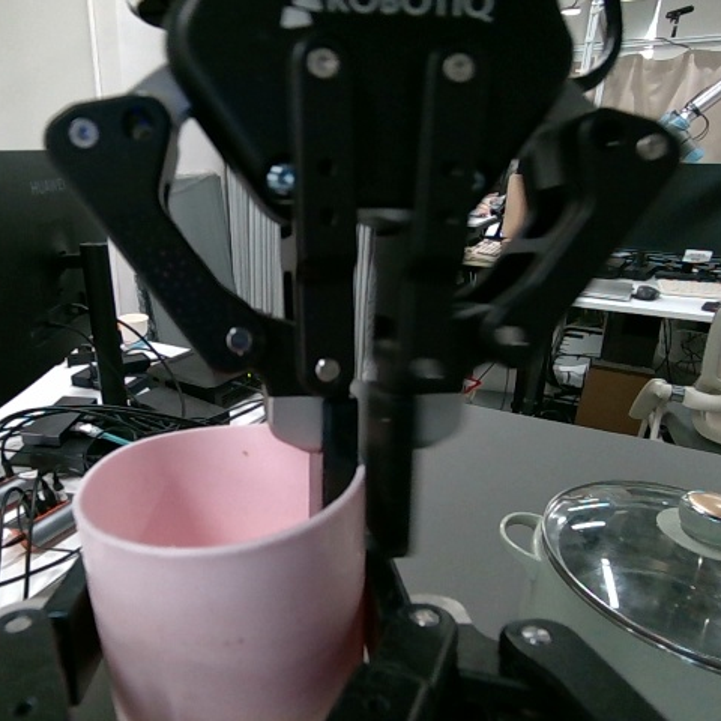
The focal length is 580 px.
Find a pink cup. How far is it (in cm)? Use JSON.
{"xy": [227, 594], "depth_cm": 10.5}
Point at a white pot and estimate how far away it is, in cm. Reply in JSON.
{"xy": [678, 676], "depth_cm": 39.9}
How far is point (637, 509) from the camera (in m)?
0.519
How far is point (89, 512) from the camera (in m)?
0.128
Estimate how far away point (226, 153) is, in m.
0.118
